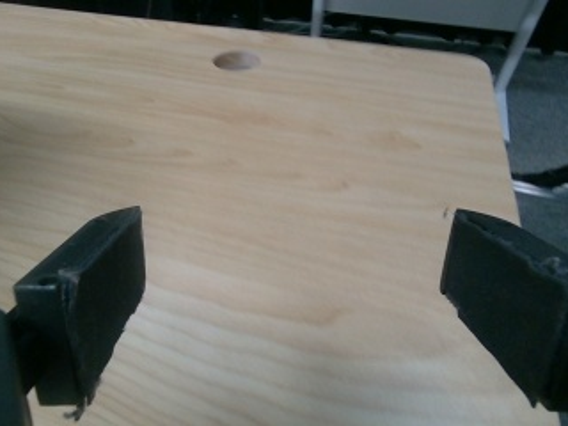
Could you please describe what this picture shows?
The picture shows a mostly bare, light wood-grain tabletop with a round hole near its far edge, seen between two dark gripper fingers.
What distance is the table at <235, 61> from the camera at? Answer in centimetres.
roughly 40.6cm
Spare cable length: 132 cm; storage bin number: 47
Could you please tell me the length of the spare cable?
The spare cable is 132 cm long.
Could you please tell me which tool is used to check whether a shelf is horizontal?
A spirit level
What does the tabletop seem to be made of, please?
Wood or wood-look laminate
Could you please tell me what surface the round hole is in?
In the tabletop
